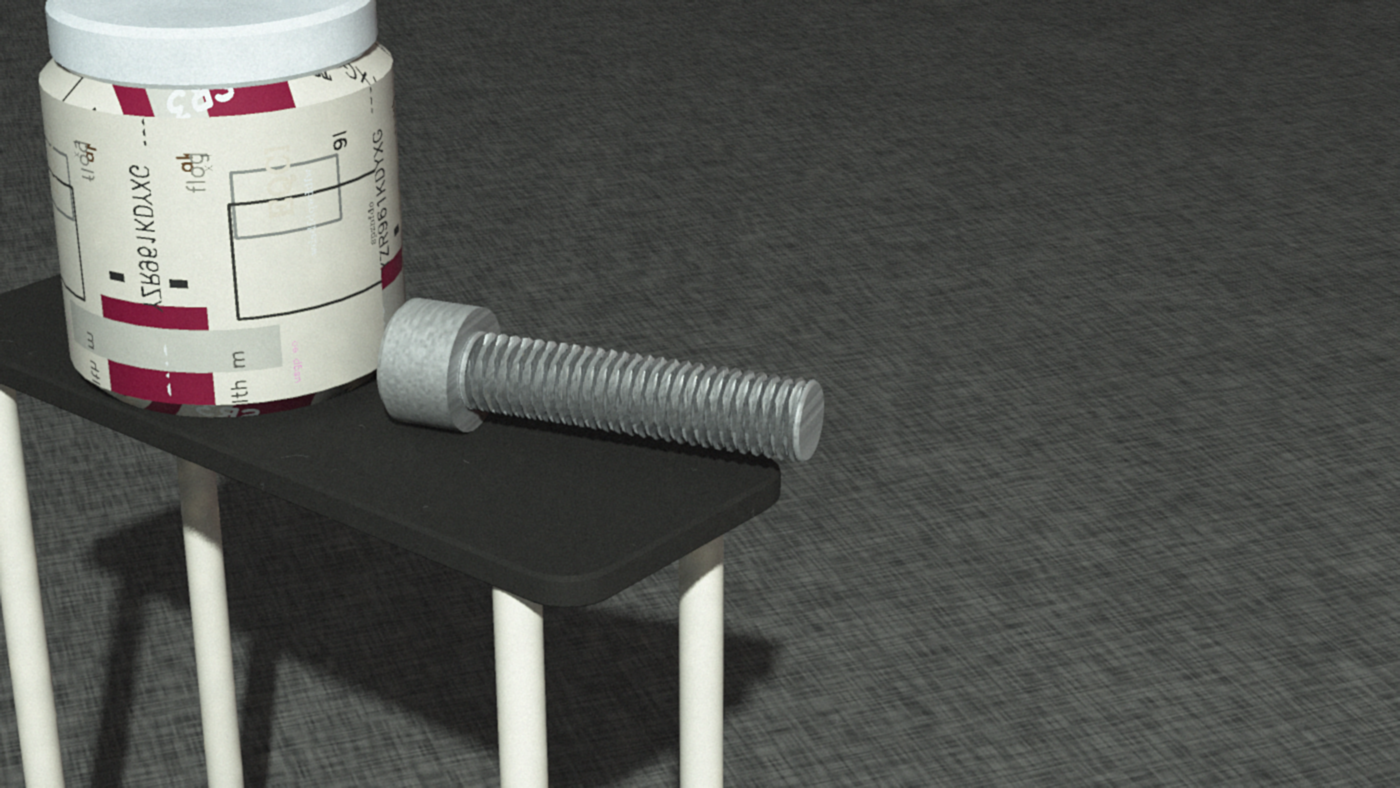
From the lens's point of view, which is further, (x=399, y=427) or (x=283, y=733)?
(x=283, y=733)

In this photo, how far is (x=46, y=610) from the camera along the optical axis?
3.242ft

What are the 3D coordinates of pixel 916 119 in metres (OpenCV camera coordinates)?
(0.144, -0.183, 1.610)

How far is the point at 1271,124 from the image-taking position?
1.598 meters

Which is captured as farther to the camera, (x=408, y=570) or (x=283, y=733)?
(x=408, y=570)

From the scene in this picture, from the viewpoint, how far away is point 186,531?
2.402 feet

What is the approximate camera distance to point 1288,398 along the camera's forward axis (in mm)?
1183

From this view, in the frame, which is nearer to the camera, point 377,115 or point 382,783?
point 377,115

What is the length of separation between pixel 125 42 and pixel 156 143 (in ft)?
0.080

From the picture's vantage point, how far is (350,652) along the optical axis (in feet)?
3.136

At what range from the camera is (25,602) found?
0.683m

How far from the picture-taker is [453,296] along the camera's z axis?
1313 mm

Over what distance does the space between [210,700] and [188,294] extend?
20.8 cm

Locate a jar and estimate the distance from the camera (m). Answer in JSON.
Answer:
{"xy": [223, 198], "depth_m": 0.577}

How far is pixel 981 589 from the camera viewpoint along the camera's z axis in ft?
3.290

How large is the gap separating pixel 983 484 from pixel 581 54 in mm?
755

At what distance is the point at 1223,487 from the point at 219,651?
0.518 meters

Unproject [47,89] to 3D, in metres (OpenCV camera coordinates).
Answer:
(-0.159, -0.074, 0.589)
